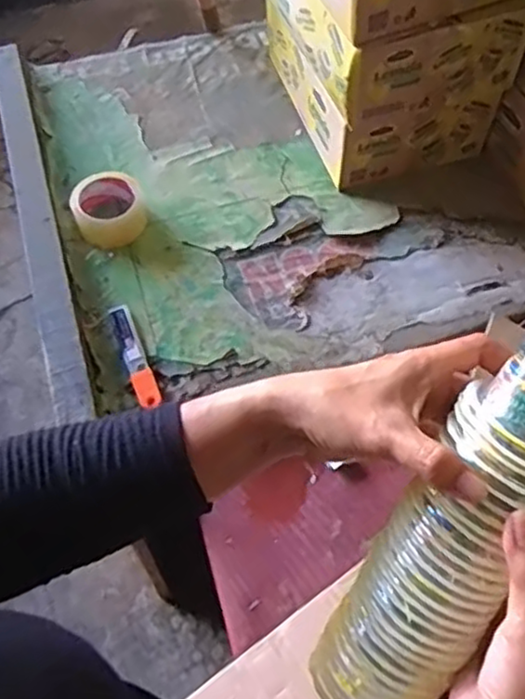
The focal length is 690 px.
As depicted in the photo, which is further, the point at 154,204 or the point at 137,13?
the point at 137,13

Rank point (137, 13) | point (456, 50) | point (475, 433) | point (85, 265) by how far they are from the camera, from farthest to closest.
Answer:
point (137, 13) → point (85, 265) → point (456, 50) → point (475, 433)

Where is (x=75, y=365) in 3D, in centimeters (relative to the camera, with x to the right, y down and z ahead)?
(-21.7, 1.4, 81.8)

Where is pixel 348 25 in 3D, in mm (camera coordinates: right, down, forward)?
(98, -367, 738)

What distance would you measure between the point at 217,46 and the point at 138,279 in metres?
0.49

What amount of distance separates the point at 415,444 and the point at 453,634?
0.11m

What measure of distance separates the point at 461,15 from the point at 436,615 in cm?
67.2

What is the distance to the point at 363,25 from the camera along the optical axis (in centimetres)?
73.3

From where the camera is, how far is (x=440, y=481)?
0.35m

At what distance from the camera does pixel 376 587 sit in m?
0.41

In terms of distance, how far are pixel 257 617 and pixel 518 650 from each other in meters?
0.43

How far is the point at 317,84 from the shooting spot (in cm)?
91.4

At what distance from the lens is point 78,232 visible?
3.108 ft

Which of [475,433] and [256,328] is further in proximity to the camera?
[256,328]

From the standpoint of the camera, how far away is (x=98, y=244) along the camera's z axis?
0.93 metres

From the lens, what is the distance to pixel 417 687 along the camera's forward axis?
1.307ft

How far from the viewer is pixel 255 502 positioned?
0.80 metres

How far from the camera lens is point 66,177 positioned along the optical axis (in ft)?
3.15

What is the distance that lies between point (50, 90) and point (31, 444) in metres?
0.82

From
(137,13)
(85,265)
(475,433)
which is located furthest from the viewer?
(137,13)

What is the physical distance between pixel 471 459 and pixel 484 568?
0.178 feet

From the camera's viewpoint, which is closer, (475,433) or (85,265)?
(475,433)

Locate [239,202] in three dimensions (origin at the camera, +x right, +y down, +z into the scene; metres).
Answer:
(-0.033, -0.213, 0.971)
